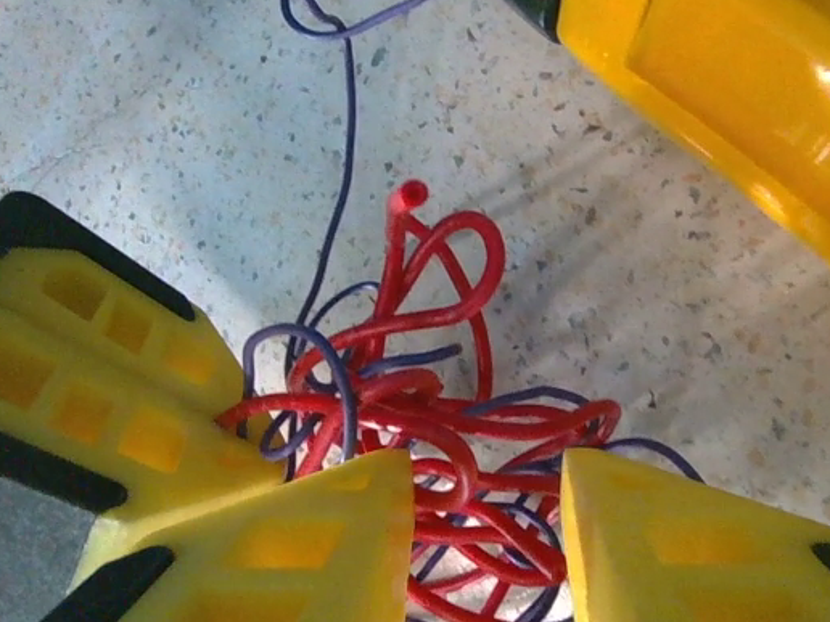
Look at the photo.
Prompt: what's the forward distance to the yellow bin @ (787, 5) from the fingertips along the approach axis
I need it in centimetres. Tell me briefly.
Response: Around 1.4 cm to go.

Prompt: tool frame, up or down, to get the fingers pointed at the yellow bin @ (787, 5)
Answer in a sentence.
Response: It's up.

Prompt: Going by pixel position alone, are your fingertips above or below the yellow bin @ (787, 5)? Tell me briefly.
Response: In the image, the fingertips are below the yellow bin @ (787, 5).

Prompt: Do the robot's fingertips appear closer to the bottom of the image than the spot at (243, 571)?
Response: No.

